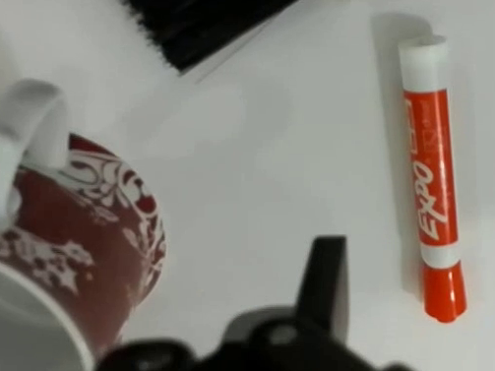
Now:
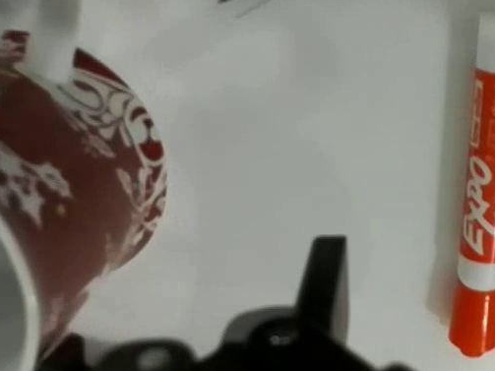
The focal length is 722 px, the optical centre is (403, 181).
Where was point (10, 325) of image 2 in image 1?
[65, 369]
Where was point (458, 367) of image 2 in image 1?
[435, 333]
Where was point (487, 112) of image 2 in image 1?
[419, 124]
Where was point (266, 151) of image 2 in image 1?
[241, 187]
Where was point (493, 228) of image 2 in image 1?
[443, 216]
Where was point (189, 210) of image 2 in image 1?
[186, 247]
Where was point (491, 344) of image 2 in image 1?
[461, 310]
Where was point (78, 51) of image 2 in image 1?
[70, 137]
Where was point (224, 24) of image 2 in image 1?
[186, 90]
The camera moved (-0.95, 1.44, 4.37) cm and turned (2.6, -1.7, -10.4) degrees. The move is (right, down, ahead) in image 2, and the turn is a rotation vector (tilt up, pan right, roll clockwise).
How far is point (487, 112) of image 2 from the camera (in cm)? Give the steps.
Same point in image 1: (419, 124)
Lens distortion: small
With the camera's turn undone = (419, 124) rotated by (-2.6, 1.7, 10.4) degrees = (447, 162)
Shift in y = 162 - 112 = 50 px
Pixels from centre = 162 - 181 = -19 px
Depth = (focal length · move down - pixels from centre · move ahead) / shift = (722 · 1.44 - (-19) · 4.37) / 50 = (1039.68 - (-83.03)) / 50 = 1122.71 / 50 = 22.5 cm
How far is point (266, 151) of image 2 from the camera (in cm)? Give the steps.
Same point in image 1: (241, 187)
Lens distortion: small
With the camera's turn undone = (241, 187) rotated by (-2.6, 1.7, 10.4) degrees = (262, 192)
Shift in y = 192 - 151 = 41 px
Pixels from centre = 192 - 181 = 11 px
Depth = (focal length · move down - pixels from centre · move ahead) / shift = (722 · 1.44 - 11 · 4.37) / 41 = (1039.68 - 48.07) / 41 = 991.61 / 41 = 24.2 cm
